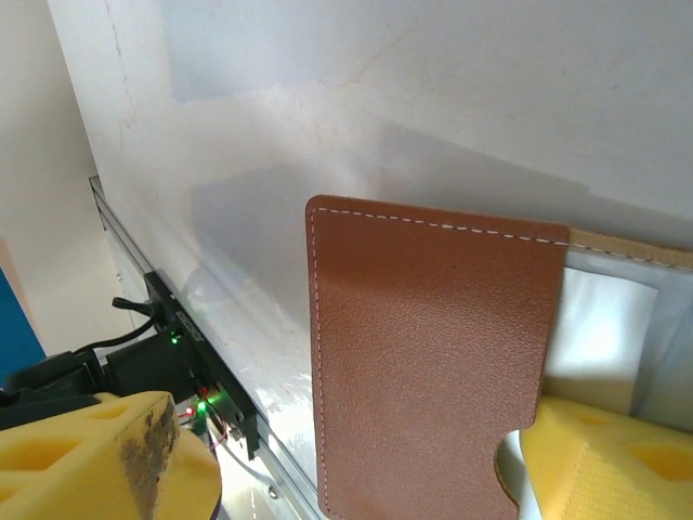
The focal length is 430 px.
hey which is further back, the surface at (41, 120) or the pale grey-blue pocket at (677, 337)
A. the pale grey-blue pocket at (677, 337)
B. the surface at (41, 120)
B. the surface at (41, 120)

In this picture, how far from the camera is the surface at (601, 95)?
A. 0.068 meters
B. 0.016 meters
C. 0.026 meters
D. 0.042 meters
A. 0.068 meters

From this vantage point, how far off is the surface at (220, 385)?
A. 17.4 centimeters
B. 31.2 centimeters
B. 31.2 centimeters

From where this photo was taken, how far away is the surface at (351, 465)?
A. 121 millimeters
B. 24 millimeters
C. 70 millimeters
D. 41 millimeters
A. 121 millimeters

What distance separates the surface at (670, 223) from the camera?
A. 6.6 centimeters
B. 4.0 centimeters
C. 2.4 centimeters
A. 6.6 centimeters

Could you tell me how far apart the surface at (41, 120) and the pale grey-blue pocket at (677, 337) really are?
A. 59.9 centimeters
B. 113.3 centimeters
A. 59.9 centimeters

